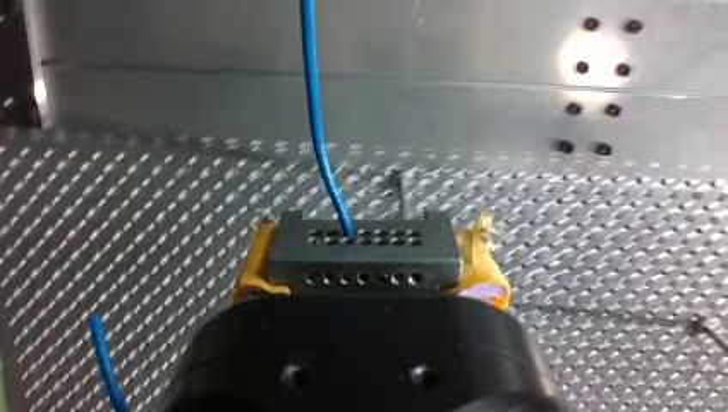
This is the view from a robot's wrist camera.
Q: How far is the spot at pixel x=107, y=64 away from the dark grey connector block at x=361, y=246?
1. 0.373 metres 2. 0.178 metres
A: 1. 0.373 metres
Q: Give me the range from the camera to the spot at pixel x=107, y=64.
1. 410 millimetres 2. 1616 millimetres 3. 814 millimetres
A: 1. 410 millimetres
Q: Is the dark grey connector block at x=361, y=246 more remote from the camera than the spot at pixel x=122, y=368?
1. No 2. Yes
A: 1. No
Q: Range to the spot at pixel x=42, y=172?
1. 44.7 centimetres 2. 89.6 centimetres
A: 1. 44.7 centimetres
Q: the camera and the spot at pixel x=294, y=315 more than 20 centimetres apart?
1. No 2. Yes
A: 1. No
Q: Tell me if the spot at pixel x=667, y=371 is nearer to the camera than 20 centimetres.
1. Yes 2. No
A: 2. No
